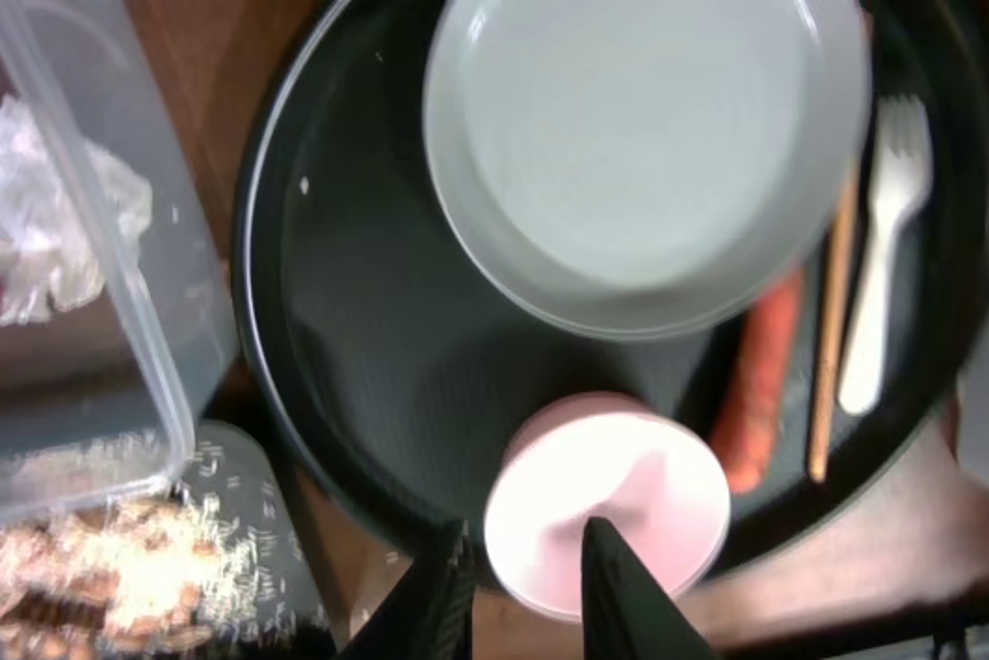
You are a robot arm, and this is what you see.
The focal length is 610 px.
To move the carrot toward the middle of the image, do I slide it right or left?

Left.

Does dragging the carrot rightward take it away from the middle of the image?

Yes.

